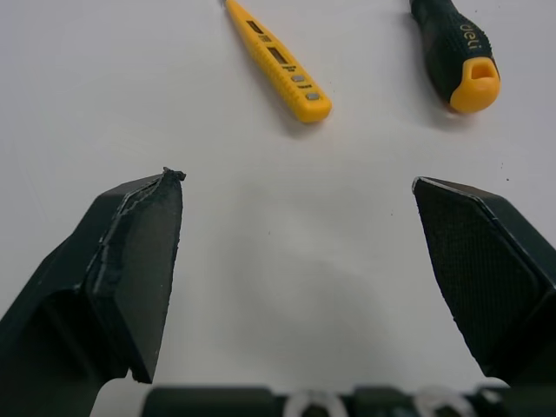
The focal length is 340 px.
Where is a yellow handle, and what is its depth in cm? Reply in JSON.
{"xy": [300, 91], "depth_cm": 17.0}
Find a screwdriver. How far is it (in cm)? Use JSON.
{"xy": [460, 64], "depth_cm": 16.5}
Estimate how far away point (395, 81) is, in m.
0.180
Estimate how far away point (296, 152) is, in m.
0.162
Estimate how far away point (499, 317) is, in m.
0.064
